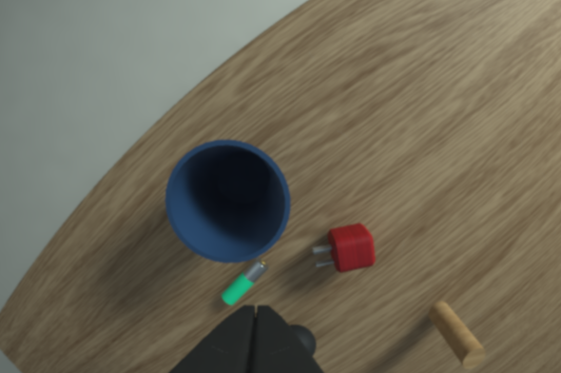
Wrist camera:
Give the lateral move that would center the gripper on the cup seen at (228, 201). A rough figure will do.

Roughly 3 cm left for the cup seen at (228, 201).

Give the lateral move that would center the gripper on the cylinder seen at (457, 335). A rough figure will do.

Roughly 17 cm right for the cylinder seen at (457, 335).

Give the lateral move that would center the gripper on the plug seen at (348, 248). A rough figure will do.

Roughly 7 cm right for the plug seen at (348, 248).

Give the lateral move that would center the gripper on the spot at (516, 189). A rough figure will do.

Roughly 25 cm right for the spot at (516, 189).

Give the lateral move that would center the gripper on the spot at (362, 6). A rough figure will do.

Roughly 8 cm right for the spot at (362, 6).

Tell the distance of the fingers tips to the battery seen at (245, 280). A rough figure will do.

12 cm.

